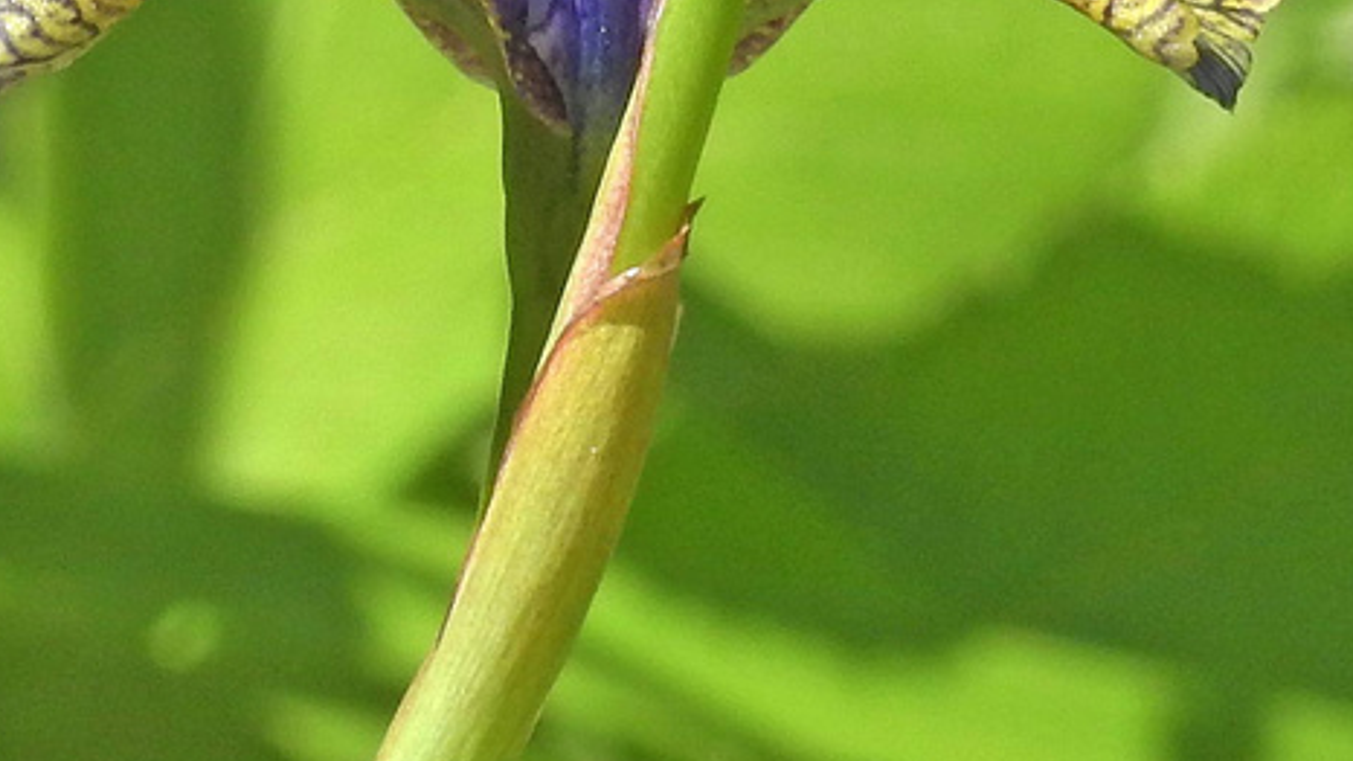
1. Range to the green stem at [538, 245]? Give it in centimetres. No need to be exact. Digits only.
28
